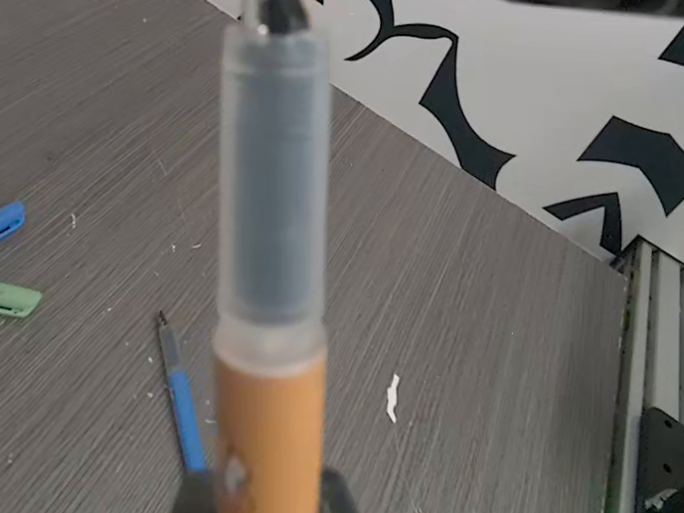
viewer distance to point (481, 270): 0.602 m
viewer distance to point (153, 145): 0.528 m
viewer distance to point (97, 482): 0.363 m
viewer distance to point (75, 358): 0.395 m
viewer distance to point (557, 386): 0.555 m
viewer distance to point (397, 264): 0.562 m
